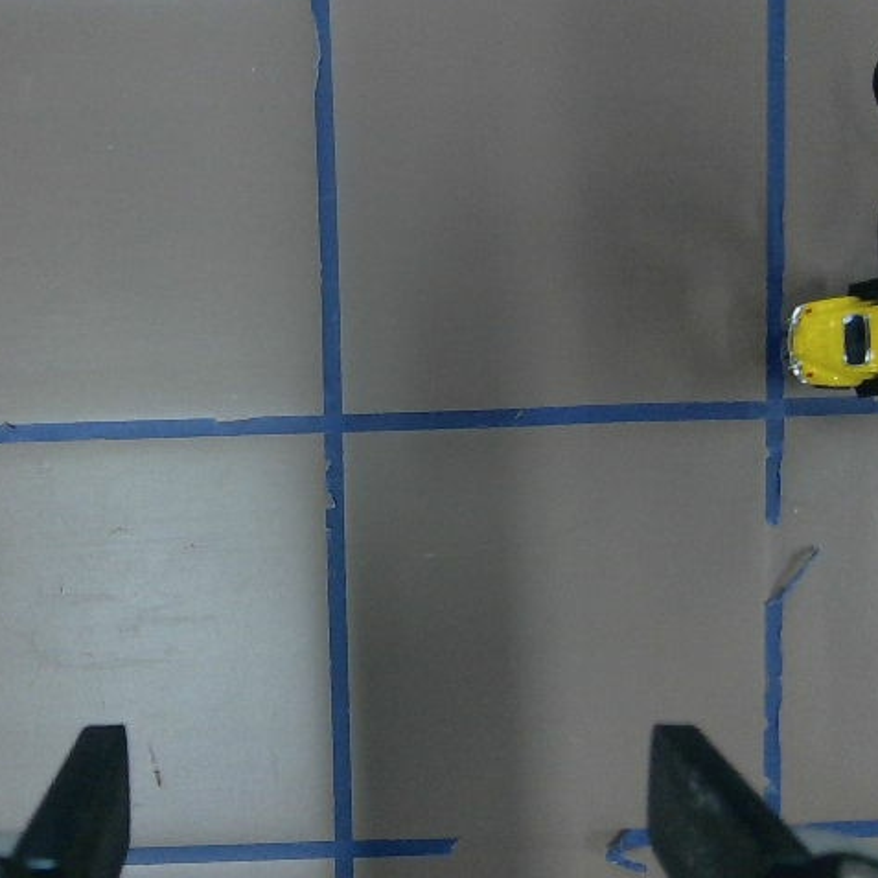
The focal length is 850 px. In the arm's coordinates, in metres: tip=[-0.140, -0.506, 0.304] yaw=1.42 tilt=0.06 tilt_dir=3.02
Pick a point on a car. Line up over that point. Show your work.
Car: at (836, 343)
Where the gripper would land: (340, 516)
Offset right in the image ≈ 0.244 m
Offset up in the image ≈ 0.090 m
Image right, in the arm's axes = (cos(yaw), sin(yaw)) = (cos(1.42), sin(1.42)) = (0.150, 0.989)
Image up, in the arm's axes = (-sin(yaw), cos(yaw)) = (-0.989, 0.150)
Move = offset right * image right + offset up * image up = 0.244 * (0.150, 0.989) + 0.090 * (-0.989, 0.150) = (-0.052, 0.255) m
Target = tip + move = (-0.140, -0.506) + (-0.052, 0.255) = (-0.192, -0.251) m
Distance to move = sqrt((-0.052)^2 + 0.255^2) = 0.260 m
Lined up before moving (within 0.02 m)? 0.260 >= 0.02, so no
